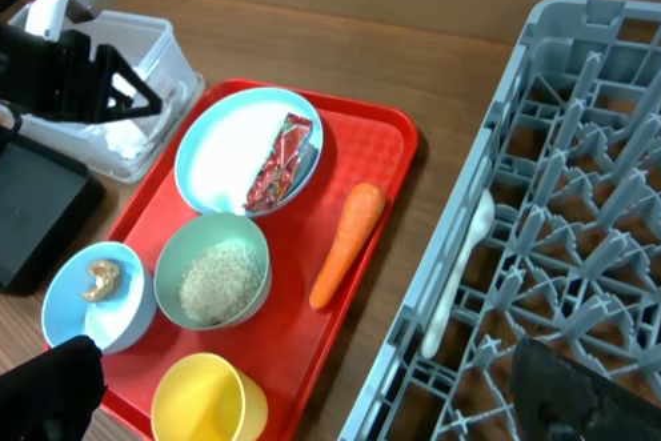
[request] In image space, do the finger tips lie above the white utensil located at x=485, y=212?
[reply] no
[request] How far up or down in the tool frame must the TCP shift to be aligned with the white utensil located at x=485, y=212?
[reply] down 94 mm
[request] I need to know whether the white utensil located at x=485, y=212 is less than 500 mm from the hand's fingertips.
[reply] yes
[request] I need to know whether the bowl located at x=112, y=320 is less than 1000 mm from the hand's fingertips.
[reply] yes
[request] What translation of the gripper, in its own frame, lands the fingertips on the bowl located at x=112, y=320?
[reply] left 206 mm, down 235 mm, forward 290 mm
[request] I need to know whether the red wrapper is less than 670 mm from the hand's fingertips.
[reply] yes
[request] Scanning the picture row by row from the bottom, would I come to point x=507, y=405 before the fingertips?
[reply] yes
